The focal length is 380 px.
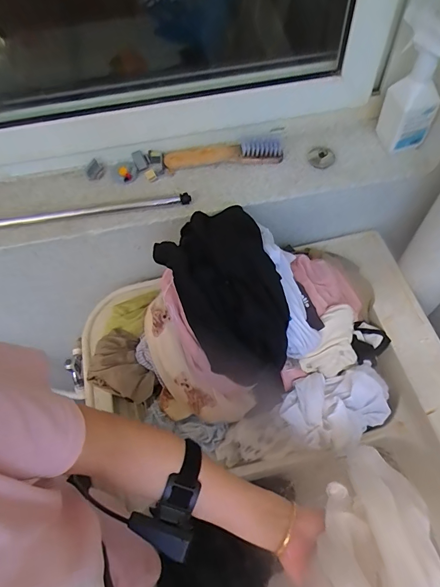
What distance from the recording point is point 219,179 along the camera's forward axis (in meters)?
0.649

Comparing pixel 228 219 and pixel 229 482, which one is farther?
pixel 228 219

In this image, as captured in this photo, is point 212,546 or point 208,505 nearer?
point 208,505

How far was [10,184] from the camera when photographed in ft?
2.136

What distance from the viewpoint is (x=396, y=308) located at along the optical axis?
2.161ft

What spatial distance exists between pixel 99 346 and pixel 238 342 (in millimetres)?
234

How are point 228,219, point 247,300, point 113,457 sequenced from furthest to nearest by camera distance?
1. point 228,219
2. point 247,300
3. point 113,457

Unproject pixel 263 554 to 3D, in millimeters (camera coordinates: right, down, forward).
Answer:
(70, 417, 587)

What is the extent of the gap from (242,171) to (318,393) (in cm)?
39.1

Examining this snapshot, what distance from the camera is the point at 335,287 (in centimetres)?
64.4

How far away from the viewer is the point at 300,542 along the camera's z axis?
40.2cm

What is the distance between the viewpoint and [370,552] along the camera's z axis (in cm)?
34.1

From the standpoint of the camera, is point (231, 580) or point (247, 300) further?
point (231, 580)

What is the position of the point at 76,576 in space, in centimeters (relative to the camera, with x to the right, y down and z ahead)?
(-10.4, 20.6, 27.1)

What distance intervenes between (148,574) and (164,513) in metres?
0.125

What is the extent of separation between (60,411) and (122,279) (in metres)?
0.422

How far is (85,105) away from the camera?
0.598m

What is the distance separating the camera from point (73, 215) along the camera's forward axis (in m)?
0.608

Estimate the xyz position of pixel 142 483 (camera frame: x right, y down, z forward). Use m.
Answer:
(-0.078, 0.192, 0.379)

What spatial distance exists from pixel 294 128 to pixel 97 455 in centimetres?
59.9

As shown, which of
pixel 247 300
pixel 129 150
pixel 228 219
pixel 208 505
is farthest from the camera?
pixel 129 150

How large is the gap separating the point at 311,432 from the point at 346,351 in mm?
142

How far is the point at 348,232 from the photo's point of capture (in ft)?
2.444
